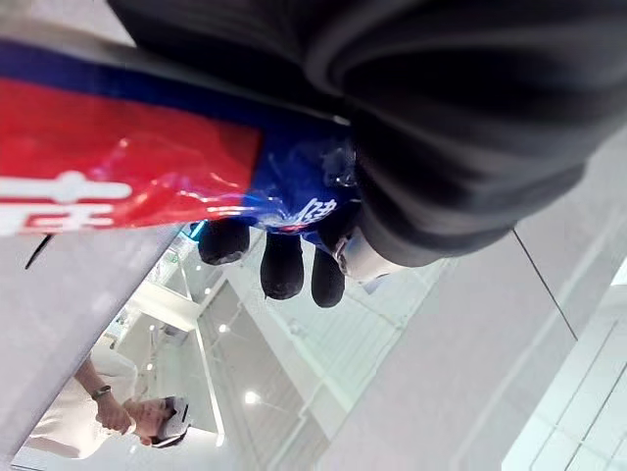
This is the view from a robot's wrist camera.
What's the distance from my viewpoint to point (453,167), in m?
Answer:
0.062 m
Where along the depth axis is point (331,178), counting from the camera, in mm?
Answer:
94 mm
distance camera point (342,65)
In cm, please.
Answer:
6.1 cm
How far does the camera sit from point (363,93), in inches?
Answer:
2.4 in
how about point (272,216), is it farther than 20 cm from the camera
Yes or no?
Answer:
no
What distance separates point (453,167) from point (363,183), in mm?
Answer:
24 mm
